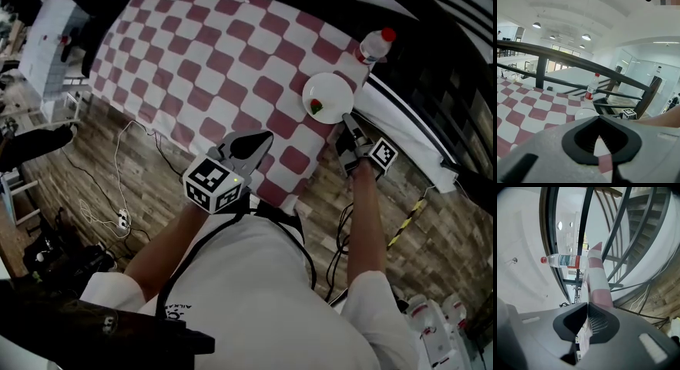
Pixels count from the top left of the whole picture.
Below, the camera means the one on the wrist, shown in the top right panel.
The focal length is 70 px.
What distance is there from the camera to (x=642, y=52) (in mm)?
2797

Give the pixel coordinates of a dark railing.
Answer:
(569, 62)

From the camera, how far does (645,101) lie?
1.091 meters

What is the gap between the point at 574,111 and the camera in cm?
40.4

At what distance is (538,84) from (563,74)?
1597mm

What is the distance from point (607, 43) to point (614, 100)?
10.504ft

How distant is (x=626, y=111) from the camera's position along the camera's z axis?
1.170 ft

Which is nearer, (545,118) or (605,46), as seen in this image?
(545,118)

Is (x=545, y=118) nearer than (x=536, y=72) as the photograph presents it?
Yes

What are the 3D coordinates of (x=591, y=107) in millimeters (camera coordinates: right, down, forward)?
(23, 119, 490)

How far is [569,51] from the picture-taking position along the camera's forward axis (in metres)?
5.900

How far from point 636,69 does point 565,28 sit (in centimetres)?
608.7

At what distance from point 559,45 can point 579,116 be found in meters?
7.405

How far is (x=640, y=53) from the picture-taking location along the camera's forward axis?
2928mm

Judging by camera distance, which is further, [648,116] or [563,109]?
[648,116]

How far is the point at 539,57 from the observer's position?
43.6cm

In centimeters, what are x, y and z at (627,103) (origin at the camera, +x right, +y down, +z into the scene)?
(183.3, 60.9, 284.8)

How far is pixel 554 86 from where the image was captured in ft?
7.061
